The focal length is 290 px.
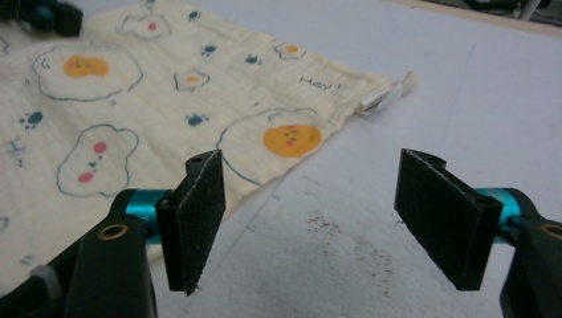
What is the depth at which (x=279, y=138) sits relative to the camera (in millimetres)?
194

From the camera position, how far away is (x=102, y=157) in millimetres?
187

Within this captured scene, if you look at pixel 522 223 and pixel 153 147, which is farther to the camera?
pixel 153 147

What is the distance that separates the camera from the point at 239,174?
17.6 centimetres

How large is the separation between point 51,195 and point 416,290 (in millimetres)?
206

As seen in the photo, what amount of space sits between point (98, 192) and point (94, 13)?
26.4 centimetres

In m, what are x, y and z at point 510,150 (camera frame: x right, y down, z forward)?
(0.148, -0.005, 0.184)

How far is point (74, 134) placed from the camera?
0.662 ft

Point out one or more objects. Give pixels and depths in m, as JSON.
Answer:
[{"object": "cloth", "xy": [131, 100], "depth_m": 0.225}]

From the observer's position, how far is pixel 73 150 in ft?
0.63

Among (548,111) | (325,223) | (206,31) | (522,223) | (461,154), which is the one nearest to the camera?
(522,223)

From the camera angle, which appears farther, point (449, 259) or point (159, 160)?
point (159, 160)

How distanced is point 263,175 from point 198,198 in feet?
0.31

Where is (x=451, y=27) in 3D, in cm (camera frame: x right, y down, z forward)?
(17.1, -13.2, 28.7)

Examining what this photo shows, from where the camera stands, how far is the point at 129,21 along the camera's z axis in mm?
311

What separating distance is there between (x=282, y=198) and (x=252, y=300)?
56mm

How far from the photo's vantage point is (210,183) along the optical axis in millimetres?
93

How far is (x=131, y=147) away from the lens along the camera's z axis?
0.19m
